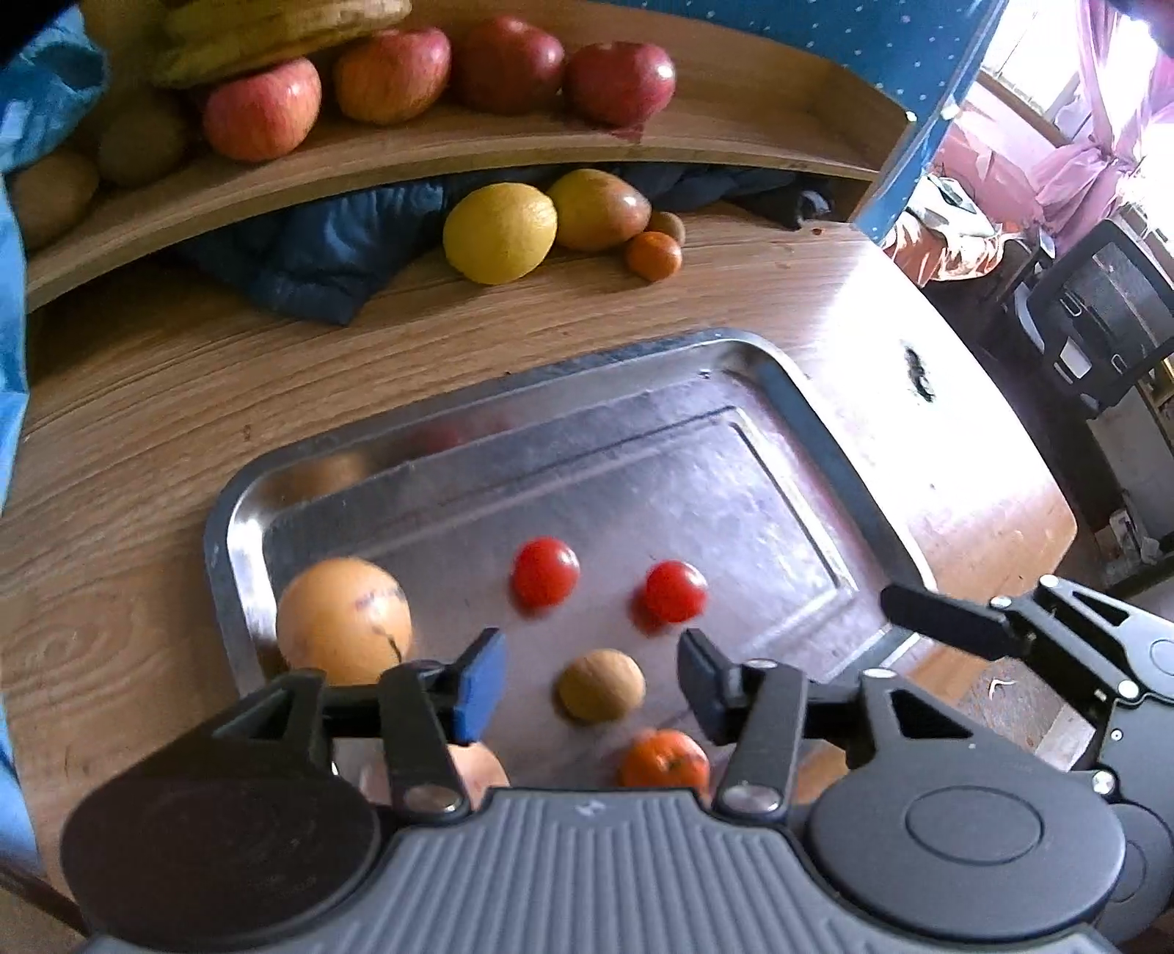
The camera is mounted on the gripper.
Could the robot's hand more easily wrap fully around the small brown fruit at pixel (601, 687) than around the yellow lemon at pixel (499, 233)?
yes

In a smallest-to-largest lineup, would putting the small brown fruit at pixel (601, 687) after the yellow lemon be a mistake?
yes

